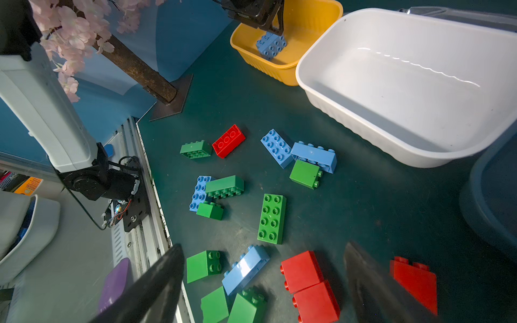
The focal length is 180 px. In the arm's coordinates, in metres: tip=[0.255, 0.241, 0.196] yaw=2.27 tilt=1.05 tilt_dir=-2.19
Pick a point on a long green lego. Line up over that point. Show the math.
Long green lego: pixel (273, 202)
Spot straight below the gripper: (309, 256)
Gap right in the picture ~ -0.046 m
Gap up in the picture ~ 0.068 m
Picture right, in the arm's axes = (cos(yaw), sin(yaw)) = (cos(2.27), sin(2.27)) = (-0.644, 0.765)
Picture up, in the arm's axes = (-sin(yaw), cos(yaw)) = (-0.765, -0.644)
Move = gap right * picture right + gap up * picture up = -0.046 * (-0.644, 0.765) + 0.068 * (-0.765, -0.644) = (-0.022, -0.079) m
Target = tip + move = (0.255, 0.241) + (-0.022, -0.079) = (0.233, 0.162) m
Distance to move = sqrt((-0.022)**2 + (-0.079)**2) = 0.082 m
Lined up already (within 0.02 m)? 0.082 >= 0.02, so no
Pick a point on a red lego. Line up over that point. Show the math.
Red lego: pixel (417, 279)
Spot straight below the gripper: (309, 256)
Gap right in the picture ~ 0.098 m
Gap up in the picture ~ -0.020 m
Picture right, in the arm's axes = (cos(yaw), sin(yaw)) = (cos(2.27), sin(2.27)) = (-0.644, 0.765)
Picture up, in the arm's axes = (-sin(yaw), cos(yaw)) = (-0.765, -0.644)
Move = gap right * picture right + gap up * picture up = 0.098 * (-0.644, 0.765) + (-0.020) * (-0.765, -0.644) = (-0.048, 0.088) m
Target = tip + move = (0.255, 0.241) + (-0.048, 0.088) = (0.207, 0.329) m
Distance to move = sqrt((-0.048)**2 + 0.088**2) = 0.100 m
Lined up already (within 0.02 m)? 0.100 >= 0.02, so no
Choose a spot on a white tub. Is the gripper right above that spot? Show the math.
White tub: pixel (413, 79)
Spot straight below the gripper: (309, 256)
Gap right in the picture ~ 0.188 m
Gap up in the picture ~ 0.218 m
Picture right, in the arm's axes = (cos(yaw), sin(yaw)) = (cos(2.27), sin(2.27)) = (-0.644, 0.765)
Picture up, in the arm's axes = (-sin(yaw), cos(yaw)) = (-0.765, -0.644)
Move = gap right * picture right + gap up * picture up = 0.188 * (-0.644, 0.765) + 0.218 * (-0.765, -0.644) = (-0.288, 0.003) m
Target = tip + move = (0.255, 0.241) + (-0.288, 0.003) = (-0.033, 0.244) m
Distance to move = sqrt((-0.288)**2 + 0.003**2) = 0.288 m
Lined up (within 0.02 m)? 0.288 >= 0.02, so no
